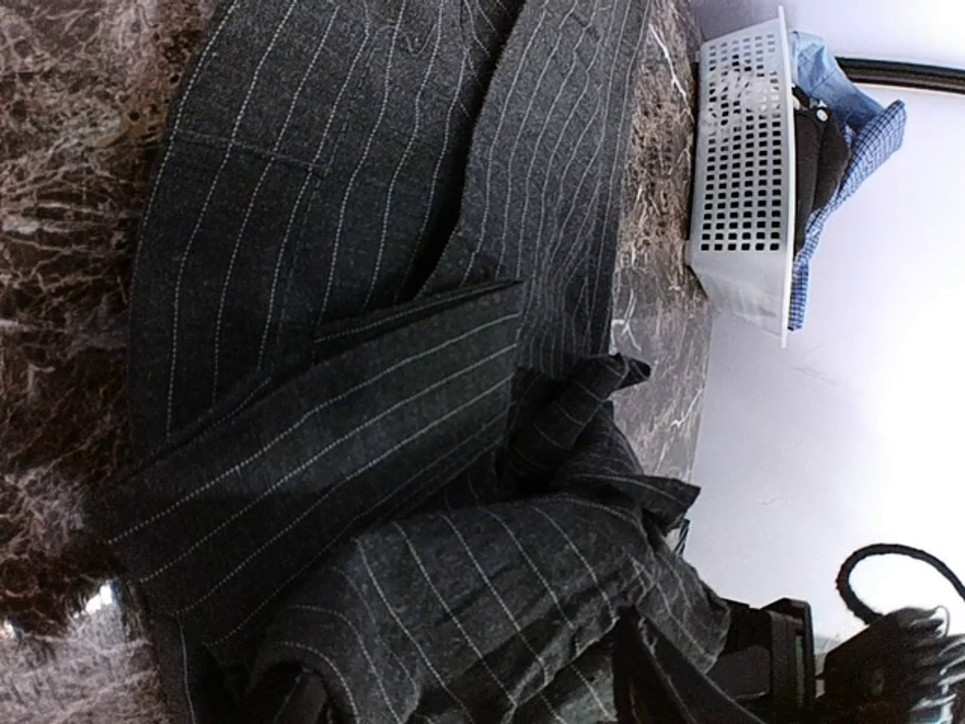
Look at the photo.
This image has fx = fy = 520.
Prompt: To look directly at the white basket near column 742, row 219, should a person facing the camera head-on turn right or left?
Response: Left.

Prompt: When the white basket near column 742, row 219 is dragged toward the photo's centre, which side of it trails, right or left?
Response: Right.

